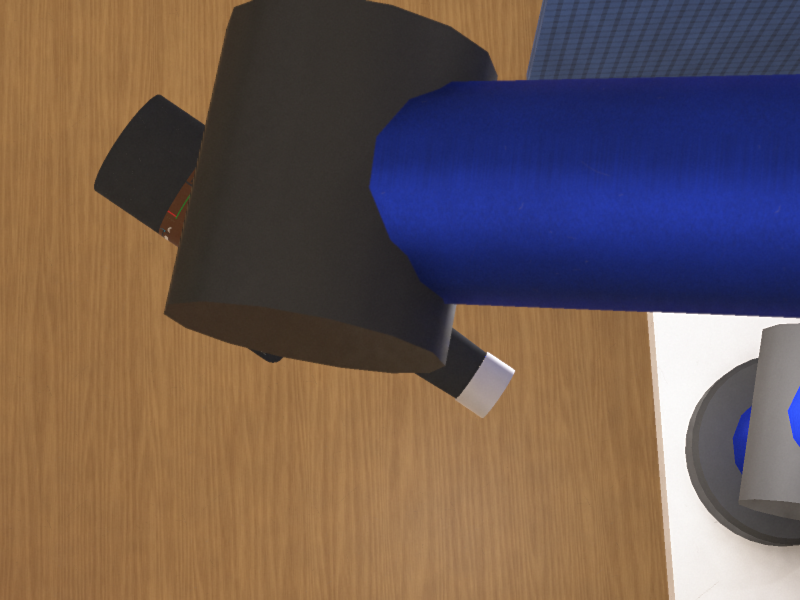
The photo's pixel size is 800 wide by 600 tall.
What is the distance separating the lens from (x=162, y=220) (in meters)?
0.774

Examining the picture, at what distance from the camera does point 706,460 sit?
1.085m

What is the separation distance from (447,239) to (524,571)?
138.5 cm

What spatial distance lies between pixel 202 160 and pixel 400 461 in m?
1.352

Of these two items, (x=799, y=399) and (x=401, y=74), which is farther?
(x=799, y=399)

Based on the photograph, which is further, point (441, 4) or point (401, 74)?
point (441, 4)

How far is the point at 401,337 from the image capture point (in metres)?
0.517

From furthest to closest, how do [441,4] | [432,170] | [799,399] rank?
1. [441,4]
2. [799,399]
3. [432,170]

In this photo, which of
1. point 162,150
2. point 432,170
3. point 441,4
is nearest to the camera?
point 432,170

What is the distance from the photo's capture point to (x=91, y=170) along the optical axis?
1.947 m

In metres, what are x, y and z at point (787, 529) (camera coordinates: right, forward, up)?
(0.271, 1.075, -0.160)

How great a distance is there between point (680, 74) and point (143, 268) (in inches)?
28.18

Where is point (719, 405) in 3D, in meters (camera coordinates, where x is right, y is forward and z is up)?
(0.227, 1.093, -0.075)

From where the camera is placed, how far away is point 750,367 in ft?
3.603

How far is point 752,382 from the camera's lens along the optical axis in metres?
1.096

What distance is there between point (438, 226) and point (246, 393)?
1401 millimetres

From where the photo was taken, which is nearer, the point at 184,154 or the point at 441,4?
the point at 184,154

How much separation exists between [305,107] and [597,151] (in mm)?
101

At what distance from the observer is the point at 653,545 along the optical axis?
1849 mm

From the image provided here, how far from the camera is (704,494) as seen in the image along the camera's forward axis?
3.567 ft

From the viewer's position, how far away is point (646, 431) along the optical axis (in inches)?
73.89

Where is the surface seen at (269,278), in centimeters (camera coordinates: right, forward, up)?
(-4.3, 50.7, 0.7)

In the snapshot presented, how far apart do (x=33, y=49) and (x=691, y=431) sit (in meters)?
1.189
